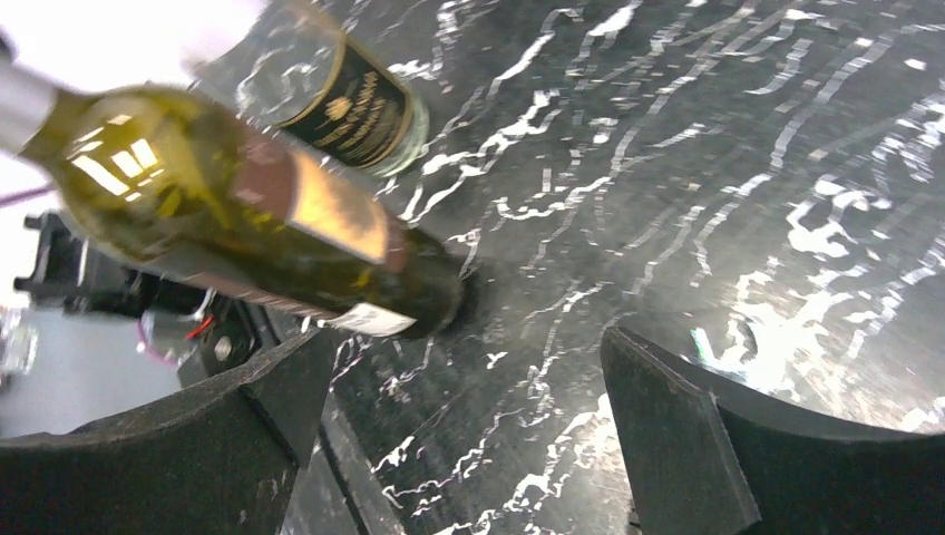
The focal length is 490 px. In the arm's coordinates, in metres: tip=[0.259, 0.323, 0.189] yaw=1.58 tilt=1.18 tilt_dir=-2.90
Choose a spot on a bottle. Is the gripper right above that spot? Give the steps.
Bottle: pixel (207, 203)
Going straight down, the gripper lands at: (591, 360)
Offset right in the image ≈ -0.087 m
Offset up in the image ≈ 0.049 m
Image right, in the arm's axes = (cos(yaw), sin(yaw)) = (cos(1.58), sin(1.58)) = (-0.009, 1.000)
Image up, in the arm's axes = (-sin(yaw), cos(yaw)) = (-1.000, -0.009)
Move = offset right × image right + offset up × image up = -0.087 × (-0.009, 1.000) + 0.049 × (-1.000, -0.009) = (-0.048, -0.087) m
New position = tip + move = (0.259, 0.323) + (-0.048, -0.087) = (0.211, 0.236) m
Distance to move = √((-0.048)² + (-0.087)²) = 0.099 m
Lined up (within 0.02 m)? 0.099 ≥ 0.02, so no
